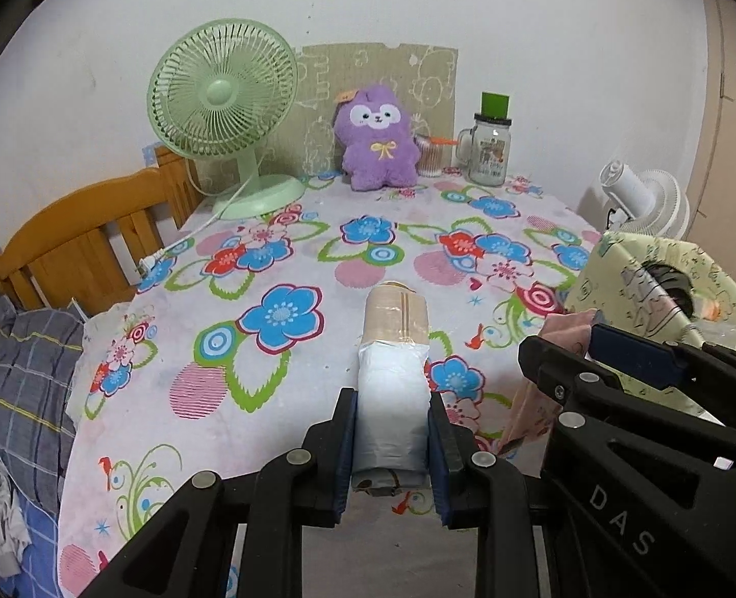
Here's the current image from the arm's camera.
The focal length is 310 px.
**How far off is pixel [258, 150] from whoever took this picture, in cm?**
Looking through the camera, pixel [258, 150] is about 57.5 centimeters away.

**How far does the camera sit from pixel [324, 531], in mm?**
Looking through the camera, pixel [324, 531] is about 143 millimeters away.

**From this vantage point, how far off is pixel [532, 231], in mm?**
Pixel [532, 231] lies at roughly 405 millimeters from the camera.

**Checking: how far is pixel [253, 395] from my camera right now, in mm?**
The distance from the camera to pixel [253, 395] is 219 millimeters.

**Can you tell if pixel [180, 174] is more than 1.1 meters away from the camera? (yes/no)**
no

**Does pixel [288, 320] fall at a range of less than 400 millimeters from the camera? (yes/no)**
yes

